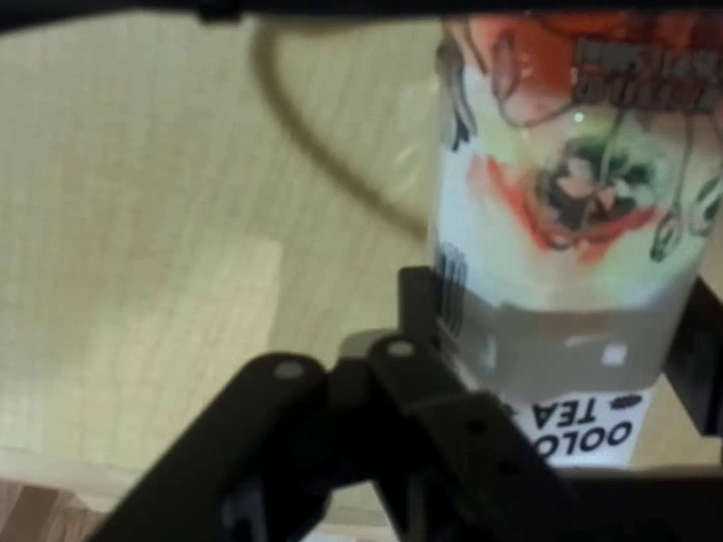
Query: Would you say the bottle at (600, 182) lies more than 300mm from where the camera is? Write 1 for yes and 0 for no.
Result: 0
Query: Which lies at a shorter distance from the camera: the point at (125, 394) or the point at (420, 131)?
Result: the point at (420, 131)
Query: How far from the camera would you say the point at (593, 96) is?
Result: 117mm
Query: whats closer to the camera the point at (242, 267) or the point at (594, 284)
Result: the point at (594, 284)
